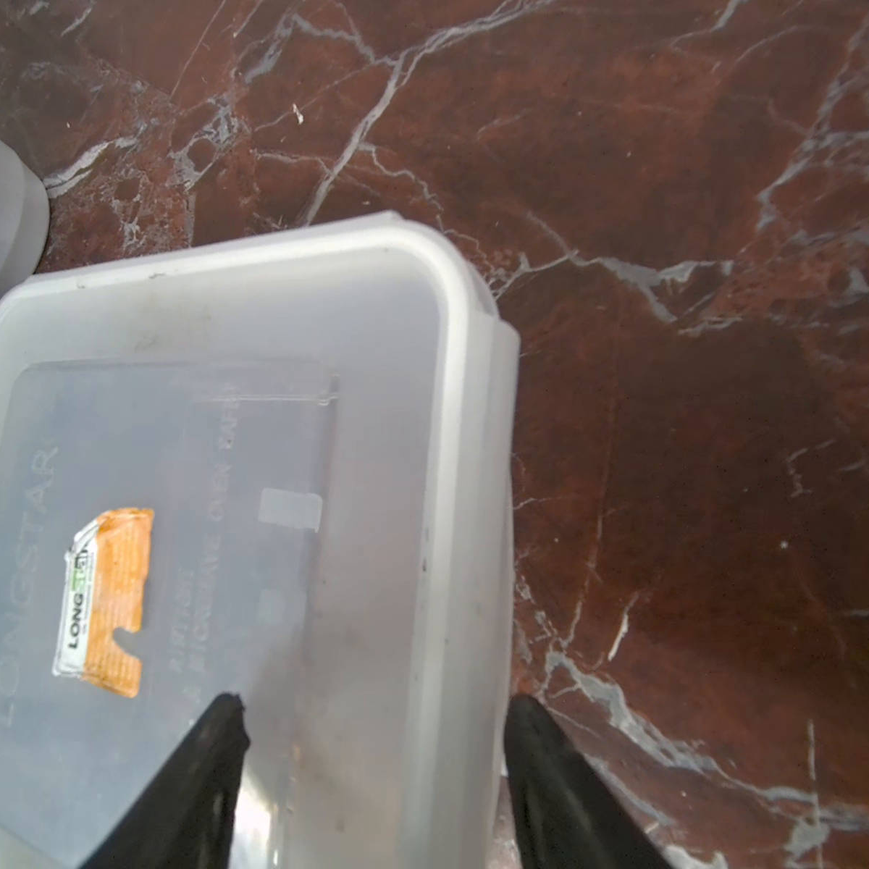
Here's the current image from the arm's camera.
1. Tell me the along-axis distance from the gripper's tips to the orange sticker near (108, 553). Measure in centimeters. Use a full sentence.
For the fingertips to be even with the orange sticker near (108, 553), the arm must advance 4.3 cm.
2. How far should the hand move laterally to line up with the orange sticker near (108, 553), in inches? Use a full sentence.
The TCP must translate sideways to align with the orange sticker near (108, 553), by 2.8 in left.
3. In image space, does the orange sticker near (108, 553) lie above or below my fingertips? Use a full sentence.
In the frame, the orange sticker near (108, 553) is above the fingertips.
